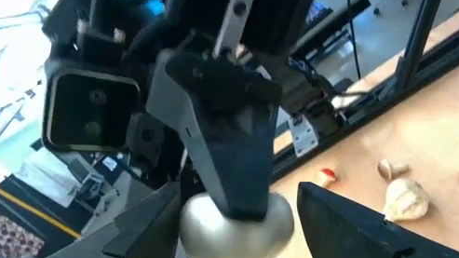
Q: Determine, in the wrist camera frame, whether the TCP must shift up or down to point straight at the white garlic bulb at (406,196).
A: Down.
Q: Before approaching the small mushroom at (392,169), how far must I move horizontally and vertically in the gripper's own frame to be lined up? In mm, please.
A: Right: 231 millimeters, then down: 120 millimeters.
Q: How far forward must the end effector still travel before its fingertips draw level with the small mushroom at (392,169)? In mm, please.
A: About 281 millimeters.
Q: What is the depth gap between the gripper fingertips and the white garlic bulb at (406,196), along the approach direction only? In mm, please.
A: About 203 millimeters.
